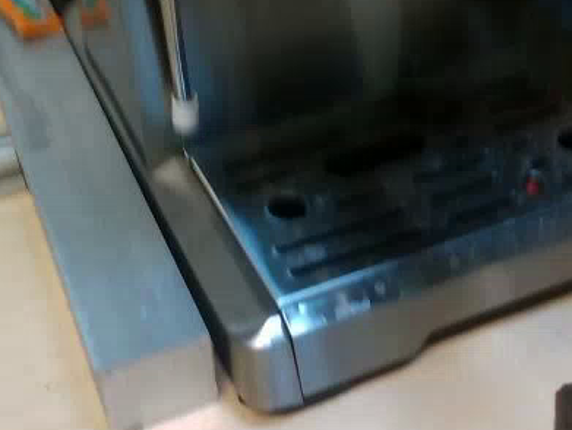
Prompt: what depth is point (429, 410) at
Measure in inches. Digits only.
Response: 15.6

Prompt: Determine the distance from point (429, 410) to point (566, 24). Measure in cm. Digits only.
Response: 19.3

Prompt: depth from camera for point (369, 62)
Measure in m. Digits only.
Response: 0.463

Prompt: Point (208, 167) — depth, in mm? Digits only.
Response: 437

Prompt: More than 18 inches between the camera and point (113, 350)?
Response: no

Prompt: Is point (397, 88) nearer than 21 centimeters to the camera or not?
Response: no

